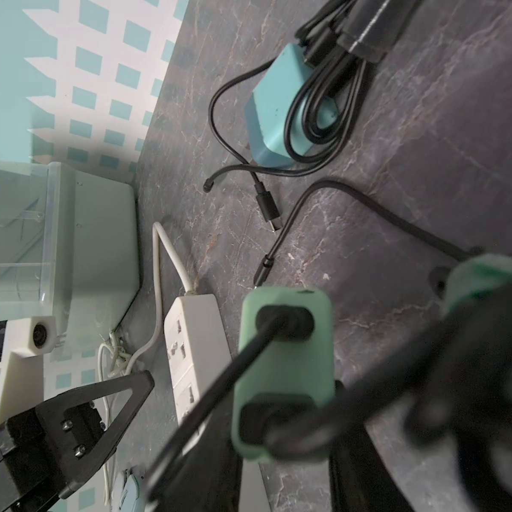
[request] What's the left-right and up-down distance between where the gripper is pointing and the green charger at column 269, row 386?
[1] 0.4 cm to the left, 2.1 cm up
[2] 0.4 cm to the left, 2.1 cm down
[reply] [1]
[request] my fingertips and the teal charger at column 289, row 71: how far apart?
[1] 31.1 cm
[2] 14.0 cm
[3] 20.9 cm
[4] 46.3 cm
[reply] [2]
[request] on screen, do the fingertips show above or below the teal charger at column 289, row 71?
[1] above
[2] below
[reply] [2]
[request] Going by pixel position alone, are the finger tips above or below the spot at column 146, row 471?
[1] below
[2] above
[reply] [2]
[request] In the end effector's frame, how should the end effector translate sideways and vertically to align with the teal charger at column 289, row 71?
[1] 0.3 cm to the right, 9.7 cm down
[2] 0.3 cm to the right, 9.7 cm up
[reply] [2]
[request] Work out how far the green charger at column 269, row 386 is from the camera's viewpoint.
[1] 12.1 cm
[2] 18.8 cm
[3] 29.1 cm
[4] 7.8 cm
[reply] [4]
